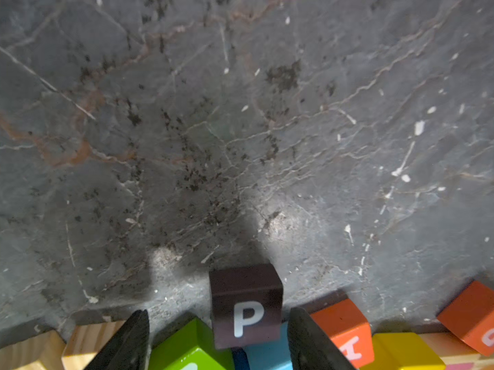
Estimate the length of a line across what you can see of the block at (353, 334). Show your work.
Actual span ≈ 3.2 cm
Edge pixels: (329, 306), (374, 358)
Span in the image = √((374 − 329)² + (358 − 306)²) = 69 px
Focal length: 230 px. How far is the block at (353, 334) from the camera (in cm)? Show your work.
Depth = focal length × actual span ÷ span in the image = 230 × 3.2 ÷ 69 = 10.7 cm
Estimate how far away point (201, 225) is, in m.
0.09
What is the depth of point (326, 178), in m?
0.09
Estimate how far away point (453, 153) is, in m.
0.10
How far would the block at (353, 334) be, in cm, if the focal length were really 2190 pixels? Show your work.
Depth = focal length × actual span ÷ span in the image = 2190 × 3.2 ÷ 69 = 101.6 cm
